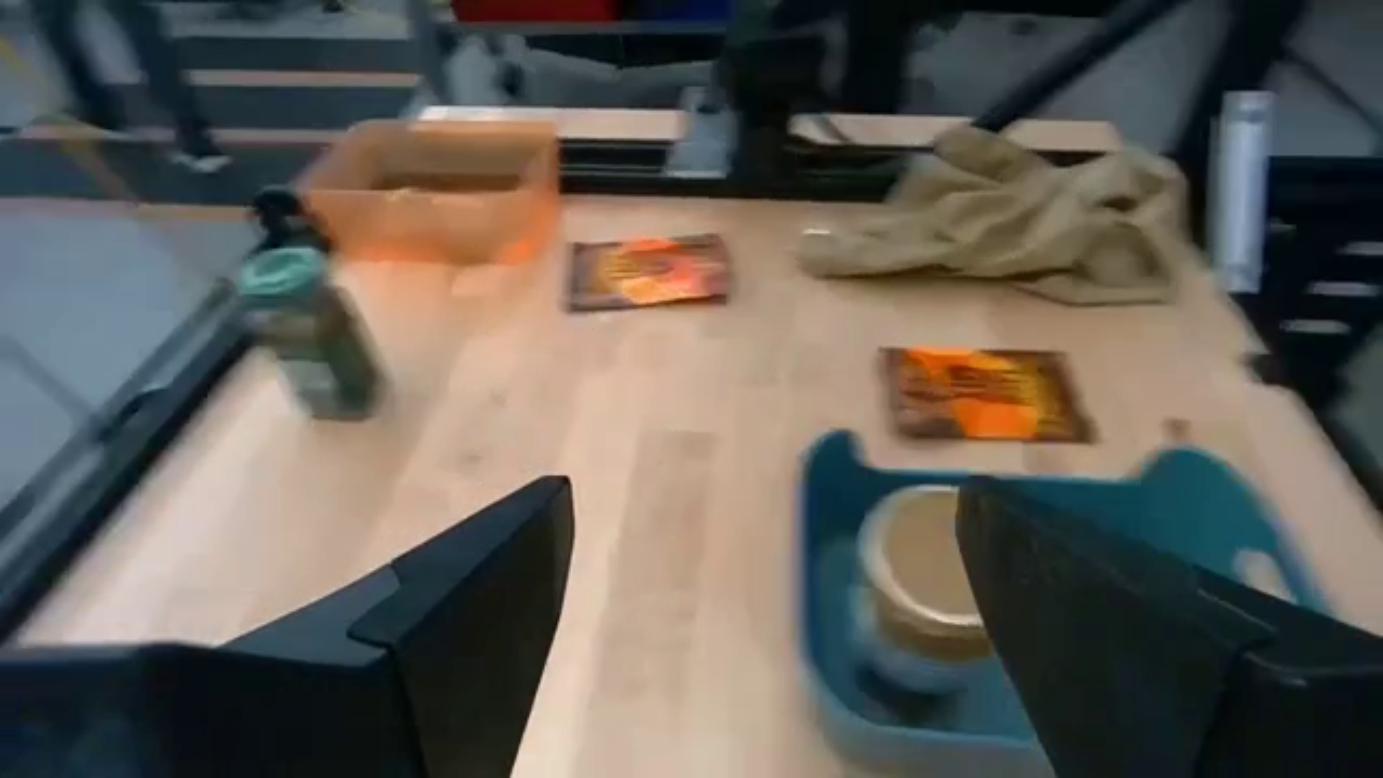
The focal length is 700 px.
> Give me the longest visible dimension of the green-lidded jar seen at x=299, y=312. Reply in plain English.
I'd say 112 mm.
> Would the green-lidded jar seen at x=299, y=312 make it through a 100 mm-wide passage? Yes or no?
Yes.
